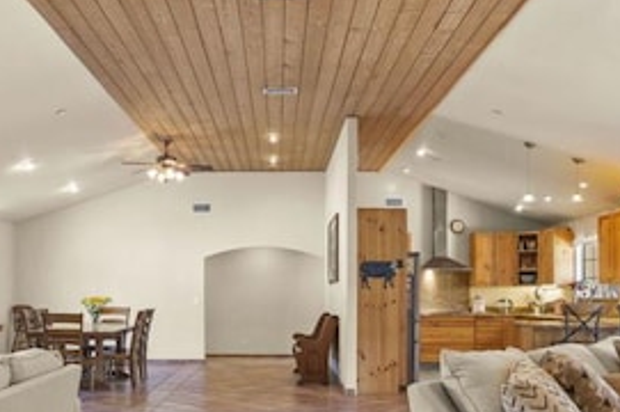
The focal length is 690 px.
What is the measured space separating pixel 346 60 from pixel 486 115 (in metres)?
1.87

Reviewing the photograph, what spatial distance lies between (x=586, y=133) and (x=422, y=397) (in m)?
4.78

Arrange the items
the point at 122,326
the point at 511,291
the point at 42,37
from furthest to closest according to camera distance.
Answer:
1. the point at 511,291
2. the point at 122,326
3. the point at 42,37

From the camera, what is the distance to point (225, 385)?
8.38 metres

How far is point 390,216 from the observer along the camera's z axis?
8200 millimetres

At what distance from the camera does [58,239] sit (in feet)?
37.3

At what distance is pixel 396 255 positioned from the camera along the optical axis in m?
8.16

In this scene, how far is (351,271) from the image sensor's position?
786 centimetres

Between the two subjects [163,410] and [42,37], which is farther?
[163,410]

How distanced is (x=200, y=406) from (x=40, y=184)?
450cm

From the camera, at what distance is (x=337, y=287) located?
904 cm

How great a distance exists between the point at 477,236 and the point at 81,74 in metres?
7.13

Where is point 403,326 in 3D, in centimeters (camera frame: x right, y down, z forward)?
(109, 143, 803)

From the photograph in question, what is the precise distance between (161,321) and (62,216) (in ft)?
8.03

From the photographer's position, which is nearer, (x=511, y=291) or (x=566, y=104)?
(x=566, y=104)

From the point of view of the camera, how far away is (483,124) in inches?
298

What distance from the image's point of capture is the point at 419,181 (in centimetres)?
1147

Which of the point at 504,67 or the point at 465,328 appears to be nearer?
the point at 504,67

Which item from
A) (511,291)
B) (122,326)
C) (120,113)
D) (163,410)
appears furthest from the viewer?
(511,291)

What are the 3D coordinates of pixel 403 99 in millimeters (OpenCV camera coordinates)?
(951, -1063, 7384)

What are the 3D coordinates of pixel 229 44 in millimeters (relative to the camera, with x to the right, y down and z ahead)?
(-656, -1265, 5690)

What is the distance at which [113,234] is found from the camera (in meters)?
11.3

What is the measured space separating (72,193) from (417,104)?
5.81 meters
